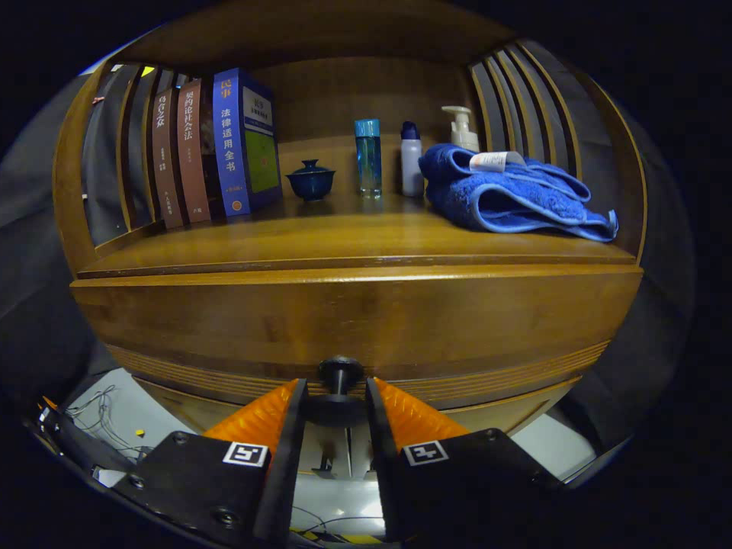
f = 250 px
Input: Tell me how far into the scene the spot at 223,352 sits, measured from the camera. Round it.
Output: approx. 13cm
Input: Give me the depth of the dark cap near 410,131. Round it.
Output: approx. 35cm
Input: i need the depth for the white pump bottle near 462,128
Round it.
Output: approx. 32cm
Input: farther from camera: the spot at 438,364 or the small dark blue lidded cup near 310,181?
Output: the small dark blue lidded cup near 310,181
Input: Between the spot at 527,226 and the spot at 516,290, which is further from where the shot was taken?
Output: the spot at 527,226
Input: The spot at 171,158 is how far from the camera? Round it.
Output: approx. 22cm
